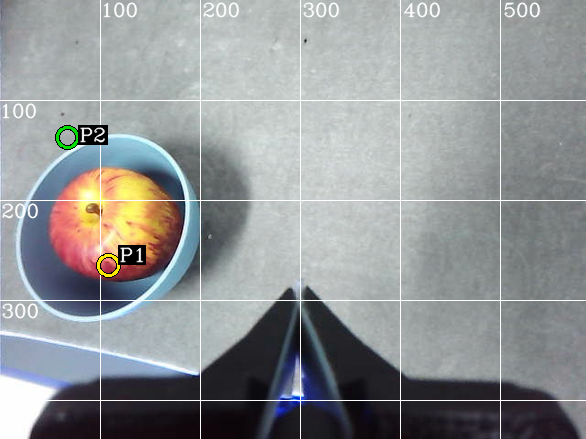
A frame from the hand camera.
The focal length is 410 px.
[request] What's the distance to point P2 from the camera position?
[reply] 35.4cm.
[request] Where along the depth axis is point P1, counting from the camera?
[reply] 25.1cm.
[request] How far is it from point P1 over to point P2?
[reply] 16.4cm.
